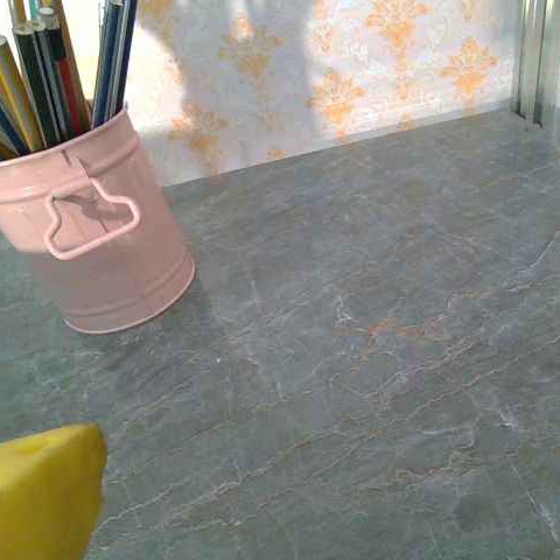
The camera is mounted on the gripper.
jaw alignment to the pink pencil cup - Left by 13.2 cm and up by 0.2 cm.
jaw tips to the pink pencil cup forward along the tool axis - 15.8 cm.
